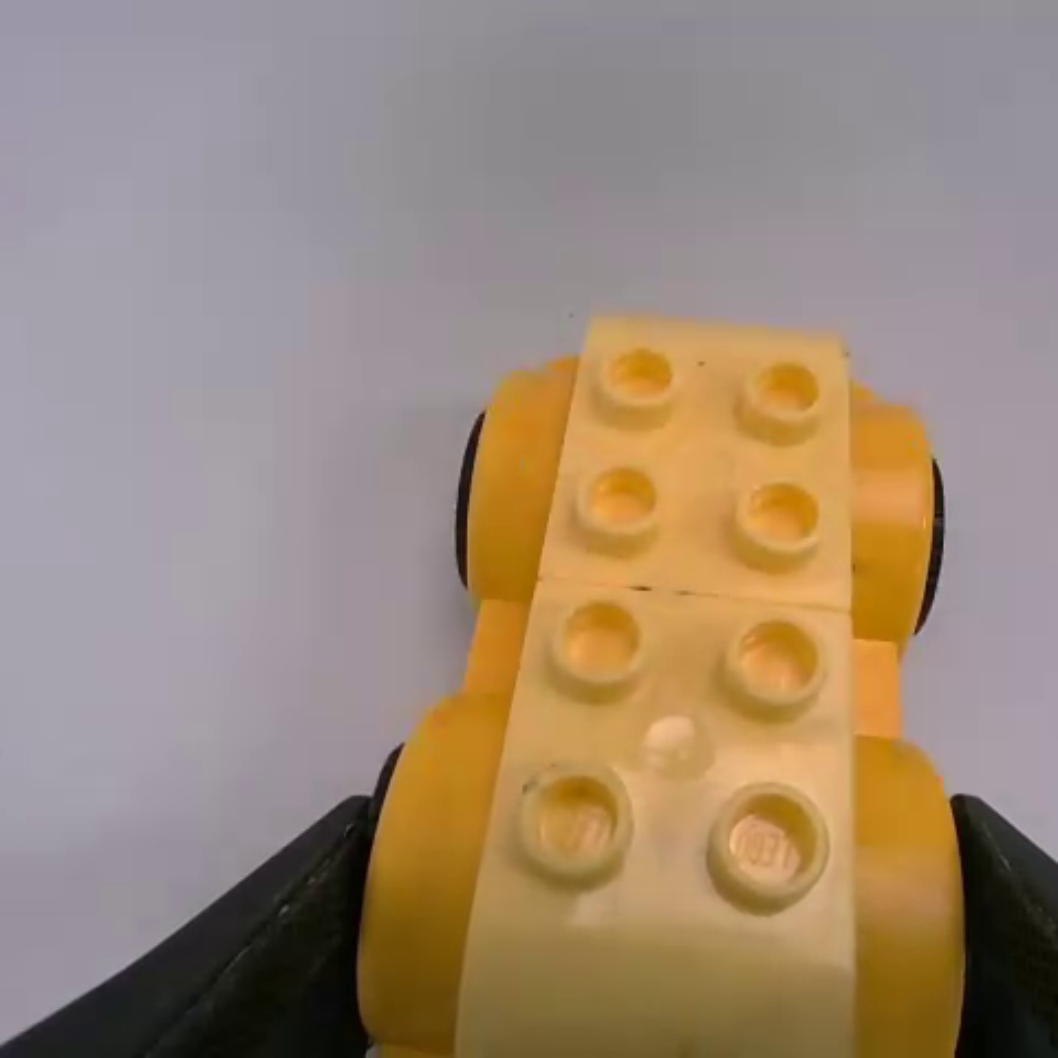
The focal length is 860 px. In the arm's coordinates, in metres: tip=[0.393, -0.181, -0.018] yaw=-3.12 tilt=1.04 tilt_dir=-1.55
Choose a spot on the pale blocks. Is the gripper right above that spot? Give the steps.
Pale blocks: at (673, 746)
Where the gripper would land: (649, 849)
Error right in the picture ≈ 0.003 m
Error up in the picture ≈ 0.003 m
Picture right, in the arm's axes = (cos(yaw), sin(yaw)) = (cos(-3.12), sin(-3.12)) = (-1.000, -0.022)
Picture up, in the arm's axes = (-sin(yaw), cos(yaw)) = (0.022, -1.000)
Move = error right × picture right + error up × picture up = 0.003 × (-1.000, -0.022) + 0.003 × (0.022, -1.000) = (-0.003, -0.003) m
Target = tip + move = (0.393, -0.181) + (-0.003, -0.003) = (0.390, -0.184) m
Length of the move = √((-0.003)² + (-0.003)²) = 0.004 m
Lined up (within 0.02 m)? 0.004 < 0.02, so yes
